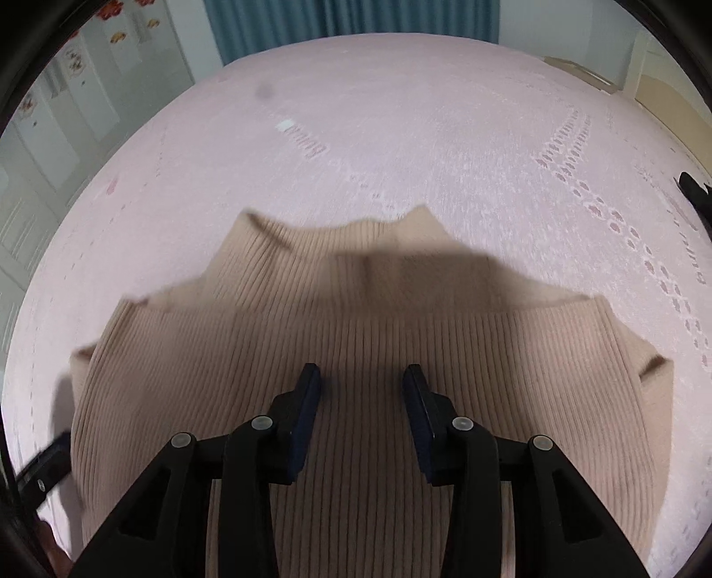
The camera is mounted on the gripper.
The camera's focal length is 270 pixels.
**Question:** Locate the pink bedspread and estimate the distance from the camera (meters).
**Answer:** (400, 133), 0.23 m

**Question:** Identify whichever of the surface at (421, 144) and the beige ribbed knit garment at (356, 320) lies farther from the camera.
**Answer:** the surface at (421, 144)

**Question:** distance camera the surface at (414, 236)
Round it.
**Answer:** 0.15 m

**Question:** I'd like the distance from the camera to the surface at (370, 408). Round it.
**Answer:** 0.11 m

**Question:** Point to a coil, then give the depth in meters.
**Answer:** I don't see a coil.

